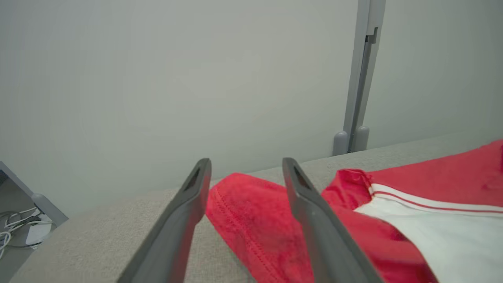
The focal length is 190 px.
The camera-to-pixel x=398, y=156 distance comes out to 287 millimetres.
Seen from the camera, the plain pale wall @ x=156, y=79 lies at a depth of 427 millimetres.
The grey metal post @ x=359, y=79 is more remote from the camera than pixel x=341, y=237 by 445 millimetres.
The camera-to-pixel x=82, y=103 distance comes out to 425 millimetres.
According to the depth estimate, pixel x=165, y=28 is 381 millimetres from the camera.
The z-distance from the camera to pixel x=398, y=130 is 625 millimetres.
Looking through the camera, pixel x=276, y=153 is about 584 millimetres away.
